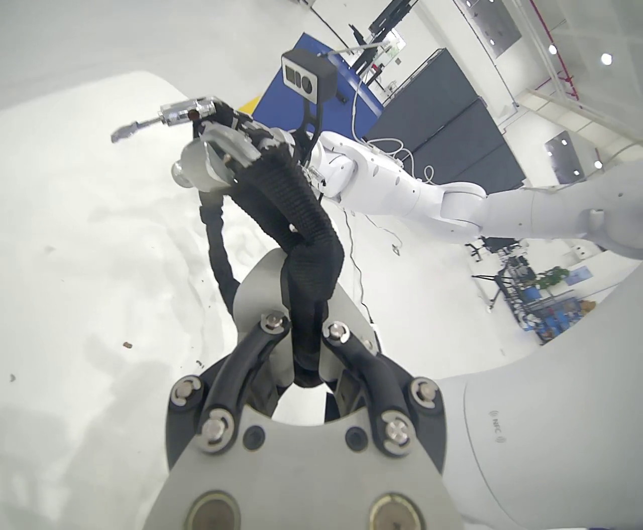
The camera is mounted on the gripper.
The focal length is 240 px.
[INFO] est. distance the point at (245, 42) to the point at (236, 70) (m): 0.92
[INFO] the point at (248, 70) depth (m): 2.41
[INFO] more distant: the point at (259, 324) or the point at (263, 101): point at (263, 101)
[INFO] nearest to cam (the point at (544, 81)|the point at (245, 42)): point at (245, 42)
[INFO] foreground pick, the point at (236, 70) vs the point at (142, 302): point at (142, 302)
